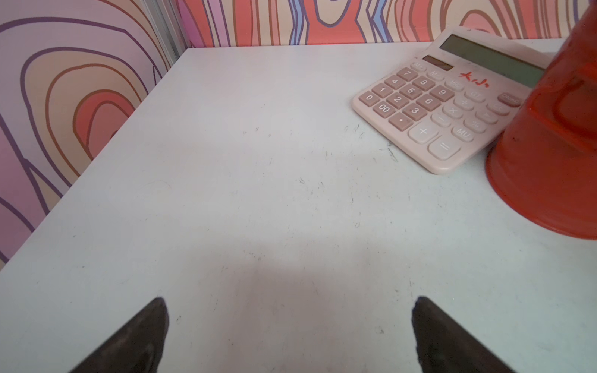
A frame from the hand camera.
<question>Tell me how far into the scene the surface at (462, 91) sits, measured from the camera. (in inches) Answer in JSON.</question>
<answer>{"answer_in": 9.4}</answer>
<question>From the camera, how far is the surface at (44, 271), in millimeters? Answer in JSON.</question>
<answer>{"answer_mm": 192}</answer>
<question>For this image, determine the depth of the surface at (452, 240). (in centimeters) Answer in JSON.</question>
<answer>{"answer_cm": 18.1}</answer>
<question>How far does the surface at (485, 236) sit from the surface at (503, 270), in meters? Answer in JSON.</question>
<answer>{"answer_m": 0.023}</answer>
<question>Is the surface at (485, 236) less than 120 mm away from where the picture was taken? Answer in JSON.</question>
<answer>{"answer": false}</answer>
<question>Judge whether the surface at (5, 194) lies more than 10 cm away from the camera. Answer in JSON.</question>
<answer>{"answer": true}</answer>
